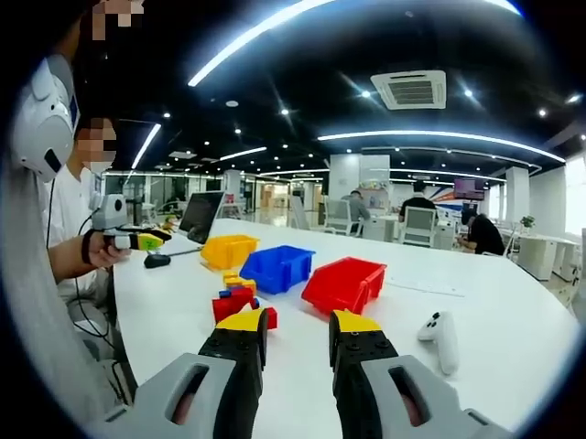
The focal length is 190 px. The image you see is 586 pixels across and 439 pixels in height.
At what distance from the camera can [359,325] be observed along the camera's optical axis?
0.283 ft

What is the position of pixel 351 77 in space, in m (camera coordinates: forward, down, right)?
(2.007, -1.952, 0.722)

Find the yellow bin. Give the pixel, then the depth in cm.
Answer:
[228, 250], 55.6 cm

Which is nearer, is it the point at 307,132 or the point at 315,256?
the point at 315,256

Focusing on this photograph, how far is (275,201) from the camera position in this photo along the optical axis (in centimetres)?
506.9

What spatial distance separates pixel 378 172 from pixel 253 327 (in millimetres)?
4365

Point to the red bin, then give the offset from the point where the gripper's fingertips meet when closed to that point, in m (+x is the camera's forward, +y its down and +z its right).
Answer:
(345, 284), offset (0.332, 0.105, 0.110)

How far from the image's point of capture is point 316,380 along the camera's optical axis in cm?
18.3

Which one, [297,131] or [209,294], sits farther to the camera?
[297,131]

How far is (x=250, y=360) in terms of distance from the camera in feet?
0.203

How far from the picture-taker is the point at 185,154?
4640 mm

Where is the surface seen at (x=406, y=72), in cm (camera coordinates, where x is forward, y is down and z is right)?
(137.3, -161.5, 117.5)

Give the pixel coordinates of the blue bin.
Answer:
(276, 267)

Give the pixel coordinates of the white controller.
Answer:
(441, 338)

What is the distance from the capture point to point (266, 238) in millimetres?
1068

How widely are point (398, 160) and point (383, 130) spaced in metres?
1.678

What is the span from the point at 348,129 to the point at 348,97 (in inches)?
50.25

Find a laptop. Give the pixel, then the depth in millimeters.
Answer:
[200, 216], 827 millimeters

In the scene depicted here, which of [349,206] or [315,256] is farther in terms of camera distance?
[349,206]

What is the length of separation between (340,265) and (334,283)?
0.144 ft

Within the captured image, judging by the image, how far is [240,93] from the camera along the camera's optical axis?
8.424 ft

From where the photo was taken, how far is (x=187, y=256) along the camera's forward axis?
627 mm
